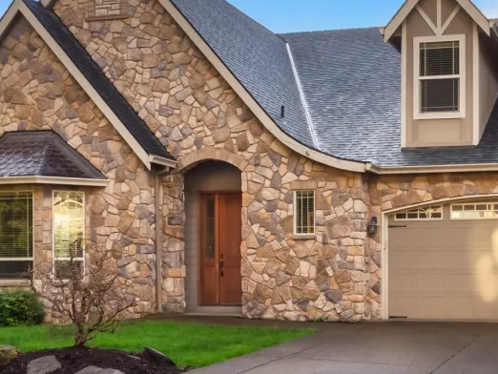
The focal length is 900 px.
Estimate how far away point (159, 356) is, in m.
10.688
